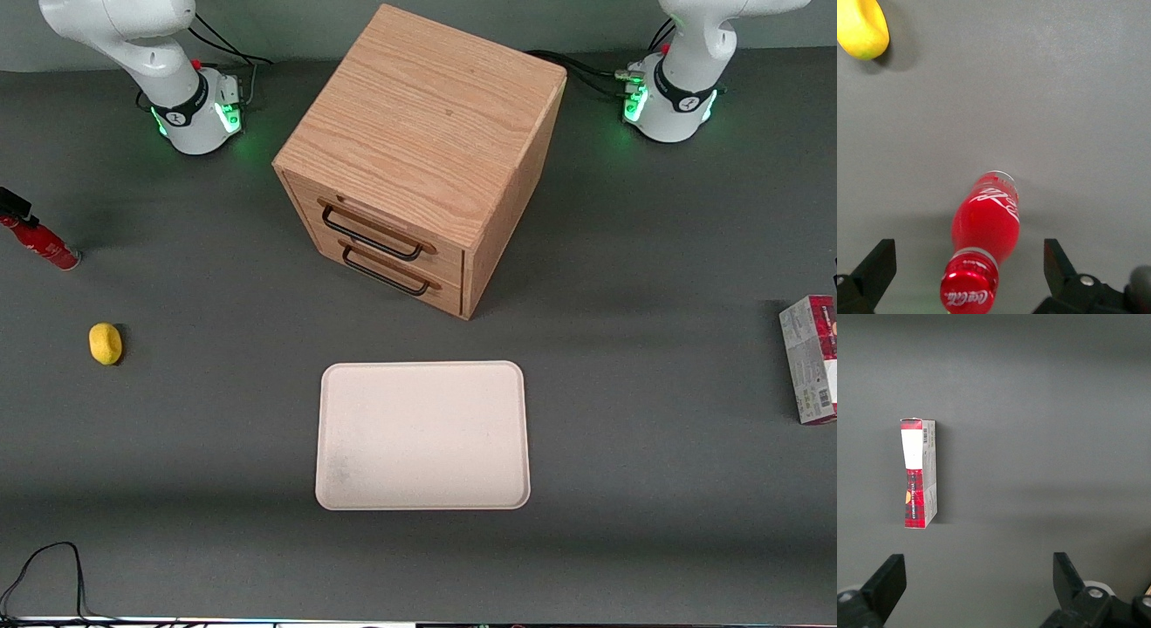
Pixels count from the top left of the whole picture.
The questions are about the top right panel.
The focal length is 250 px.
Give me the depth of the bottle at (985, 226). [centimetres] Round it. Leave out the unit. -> 16
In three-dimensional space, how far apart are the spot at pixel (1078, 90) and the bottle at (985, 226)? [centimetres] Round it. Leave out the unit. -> 20
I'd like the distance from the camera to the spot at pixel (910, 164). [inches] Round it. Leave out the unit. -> 12
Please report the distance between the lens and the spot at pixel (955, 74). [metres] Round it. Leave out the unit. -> 0.28
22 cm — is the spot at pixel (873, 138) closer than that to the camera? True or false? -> false
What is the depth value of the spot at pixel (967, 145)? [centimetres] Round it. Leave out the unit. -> 29
